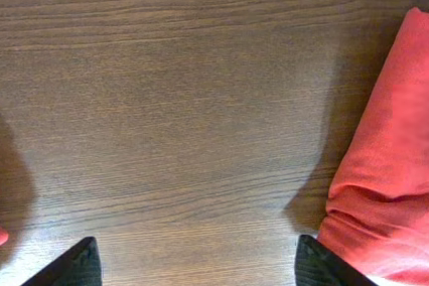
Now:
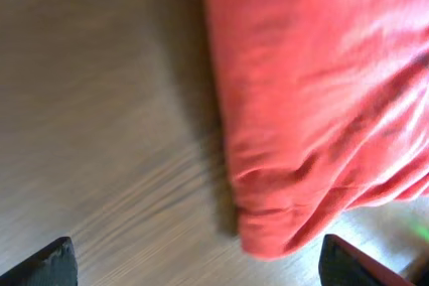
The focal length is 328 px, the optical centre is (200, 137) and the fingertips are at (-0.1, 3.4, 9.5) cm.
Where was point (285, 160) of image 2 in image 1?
[384, 189]
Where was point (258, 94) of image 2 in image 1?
[394, 126]
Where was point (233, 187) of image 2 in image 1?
[332, 194]
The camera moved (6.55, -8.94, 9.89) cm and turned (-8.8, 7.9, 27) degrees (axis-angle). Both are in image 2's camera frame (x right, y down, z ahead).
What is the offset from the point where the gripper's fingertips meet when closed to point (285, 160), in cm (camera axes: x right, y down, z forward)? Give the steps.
Same point in image 1: (384, 189)
Lens distortion: small
Corrected for the turn = (384, 189) rotated by (8.8, -7.9, -27) degrees = (323, 65)
Shift in y = 65 - 160 = -95 px
Pixels from centre = 65 - 137 = -72 px
Depth = (focal length × move down - pixels from centre × move ahead) / shift = (328 × (-8.94) - (-72) × 9.89) / (-95) = (-2932.32 - (-712.08)) / (-95) = -2220.24 / (-95) = 23.4 cm
Right of the camera = (x - centre x) × depth / focal length = (285 - 200) × 23.4 / 328 = 6.1 cm
Down from the camera = (y - centre y) × depth / focal length = (160 - 137) × 23.4 / 328 = 1.6 cm
Offset = (right, down, depth) - fingertips = (6.1, 1.6, 23.4) - (-0.1, 3.4, 9.5) = (6.2, -1.8, 13.9) cm
Between the fingers? no
